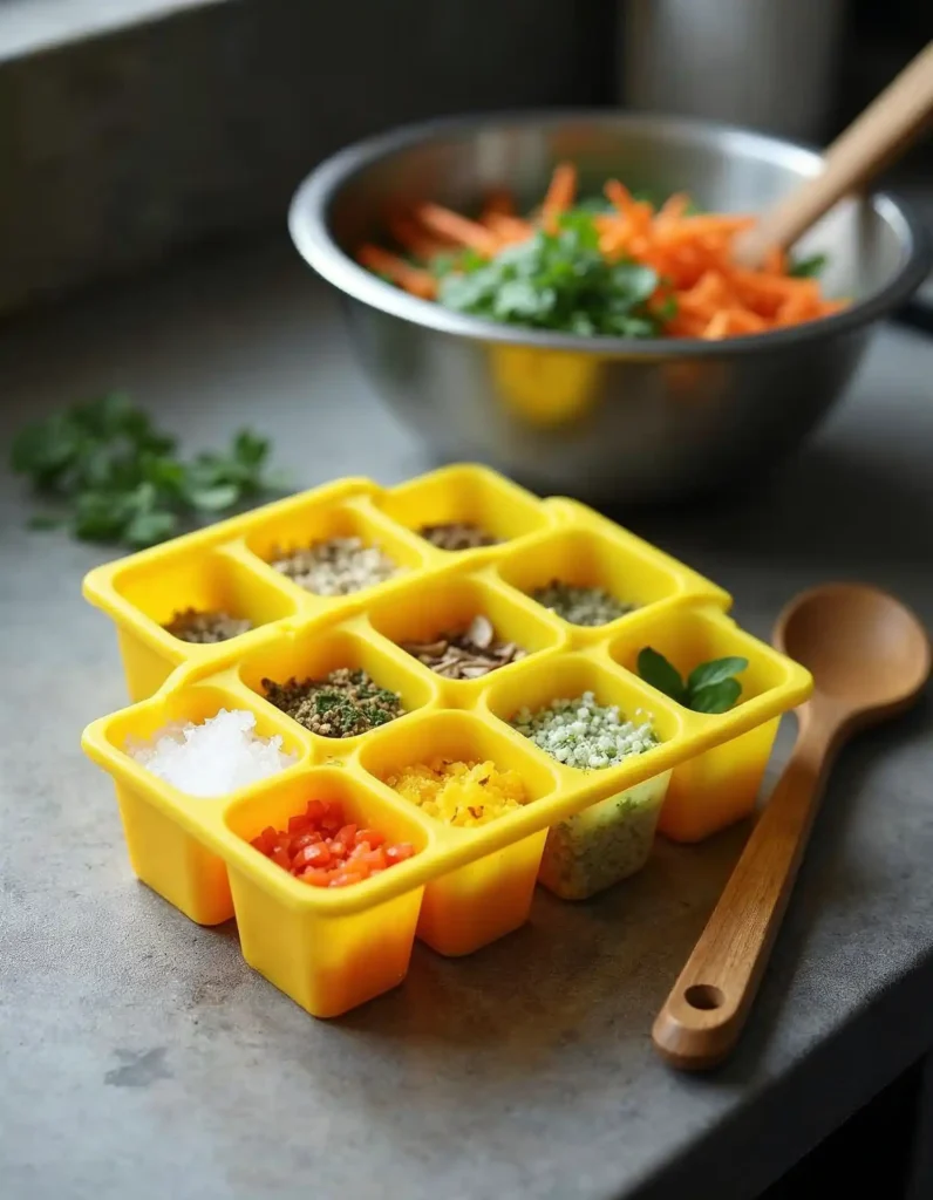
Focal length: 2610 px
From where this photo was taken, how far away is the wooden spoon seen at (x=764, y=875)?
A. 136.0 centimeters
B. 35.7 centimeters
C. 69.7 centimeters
C
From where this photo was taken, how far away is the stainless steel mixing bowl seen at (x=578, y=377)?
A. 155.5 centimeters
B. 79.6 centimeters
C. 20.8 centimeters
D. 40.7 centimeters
B
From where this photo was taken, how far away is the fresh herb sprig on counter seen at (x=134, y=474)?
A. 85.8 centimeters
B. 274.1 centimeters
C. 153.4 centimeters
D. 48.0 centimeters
A
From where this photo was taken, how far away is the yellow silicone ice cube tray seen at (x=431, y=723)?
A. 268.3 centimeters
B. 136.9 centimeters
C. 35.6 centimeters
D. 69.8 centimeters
D
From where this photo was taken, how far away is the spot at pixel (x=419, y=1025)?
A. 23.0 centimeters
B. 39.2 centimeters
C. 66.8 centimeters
C
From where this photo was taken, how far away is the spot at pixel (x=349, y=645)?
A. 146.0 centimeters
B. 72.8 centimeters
B
